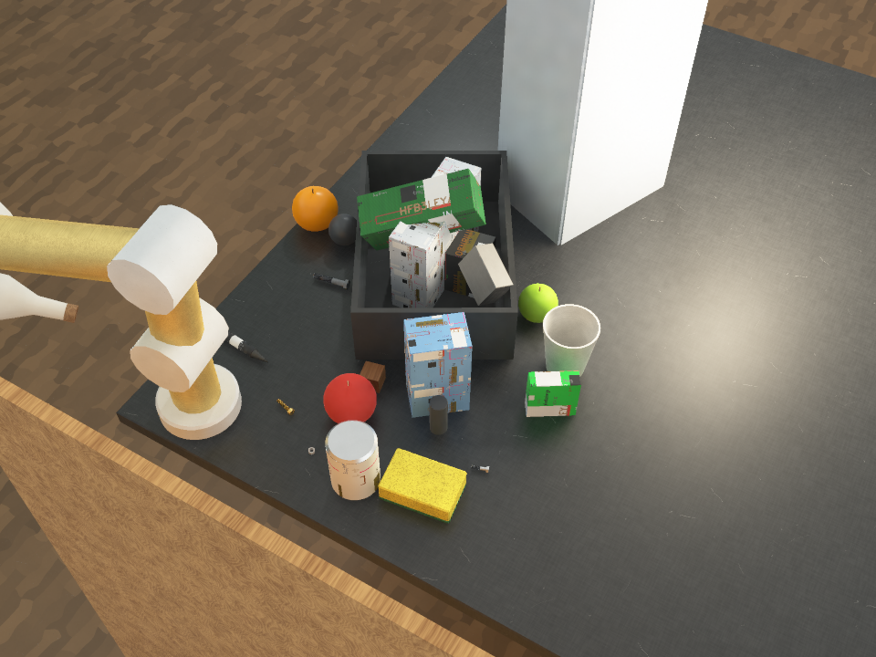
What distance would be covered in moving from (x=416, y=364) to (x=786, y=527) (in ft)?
1.93

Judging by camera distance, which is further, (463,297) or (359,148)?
(359,148)

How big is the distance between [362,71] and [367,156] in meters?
1.97

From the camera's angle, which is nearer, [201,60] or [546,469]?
[546,469]

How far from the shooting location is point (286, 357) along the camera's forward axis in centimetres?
163.4

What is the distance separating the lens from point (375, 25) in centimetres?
382.1

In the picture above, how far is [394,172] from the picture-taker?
1.81m

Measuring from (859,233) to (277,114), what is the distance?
2211mm

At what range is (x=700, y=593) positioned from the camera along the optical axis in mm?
1374

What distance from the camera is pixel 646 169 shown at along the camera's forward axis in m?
1.81

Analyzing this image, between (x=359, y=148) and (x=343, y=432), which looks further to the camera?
(x=359, y=148)

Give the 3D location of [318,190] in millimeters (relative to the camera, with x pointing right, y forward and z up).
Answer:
(-215, 1777, 248)

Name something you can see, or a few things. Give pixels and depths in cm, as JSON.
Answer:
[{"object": "cylinder", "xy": [438, 414], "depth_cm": 149.4}, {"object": "ball", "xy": [343, 229], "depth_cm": 175.2}]

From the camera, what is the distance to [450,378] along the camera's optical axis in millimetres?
1493

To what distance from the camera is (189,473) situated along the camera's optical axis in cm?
256.5

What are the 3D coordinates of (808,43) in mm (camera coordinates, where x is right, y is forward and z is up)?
(1404, 3749, 1079)

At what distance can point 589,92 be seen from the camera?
1544 millimetres

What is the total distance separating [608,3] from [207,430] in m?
0.87
